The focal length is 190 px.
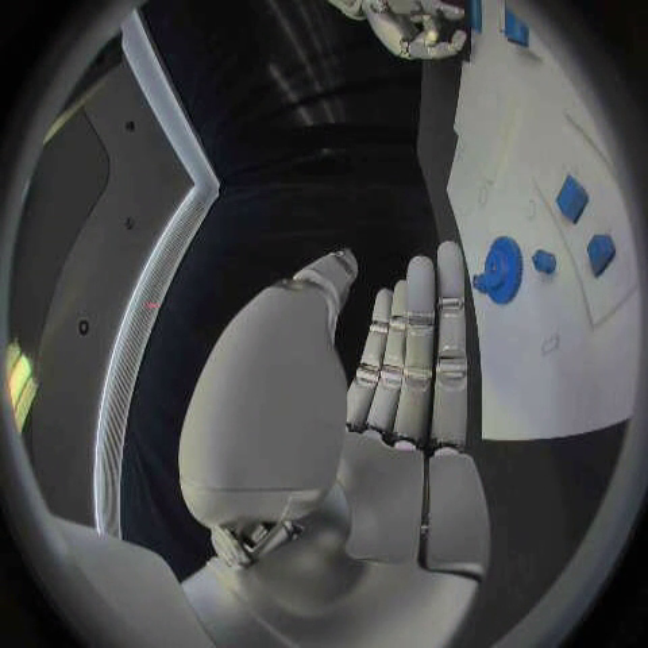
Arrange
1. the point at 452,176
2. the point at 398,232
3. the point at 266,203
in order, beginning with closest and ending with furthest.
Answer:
the point at 452,176 → the point at 398,232 → the point at 266,203

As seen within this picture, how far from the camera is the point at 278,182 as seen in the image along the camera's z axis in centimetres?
110.3

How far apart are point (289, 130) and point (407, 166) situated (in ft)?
2.537

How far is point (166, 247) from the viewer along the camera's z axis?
3.728 ft

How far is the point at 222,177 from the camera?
51.57 inches

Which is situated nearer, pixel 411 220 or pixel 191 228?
pixel 411 220

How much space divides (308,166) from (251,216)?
47.1cm

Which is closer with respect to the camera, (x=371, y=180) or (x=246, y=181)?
(x=371, y=180)

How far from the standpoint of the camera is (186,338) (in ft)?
3.162

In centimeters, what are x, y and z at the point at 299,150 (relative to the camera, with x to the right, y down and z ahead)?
(-18.3, -94.9, 102.2)

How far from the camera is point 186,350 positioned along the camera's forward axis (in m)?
0.936

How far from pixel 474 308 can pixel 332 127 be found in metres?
1.156

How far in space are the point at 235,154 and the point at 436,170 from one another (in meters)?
1.503

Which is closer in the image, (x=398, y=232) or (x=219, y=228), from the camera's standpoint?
(x=398, y=232)

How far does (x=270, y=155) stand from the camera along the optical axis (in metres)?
1.091

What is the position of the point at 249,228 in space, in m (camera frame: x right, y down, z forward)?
(-0.494, -0.491, 1.052)

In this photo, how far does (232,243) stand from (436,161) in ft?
3.775

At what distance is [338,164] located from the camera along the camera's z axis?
988mm

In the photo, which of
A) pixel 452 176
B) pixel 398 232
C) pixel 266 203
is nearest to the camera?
pixel 452 176

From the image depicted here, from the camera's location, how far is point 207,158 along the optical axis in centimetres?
116.6

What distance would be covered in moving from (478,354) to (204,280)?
4.479ft

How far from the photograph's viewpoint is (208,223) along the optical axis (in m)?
1.256

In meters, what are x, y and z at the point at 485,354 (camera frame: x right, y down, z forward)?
(0.207, 0.032, 0.181)
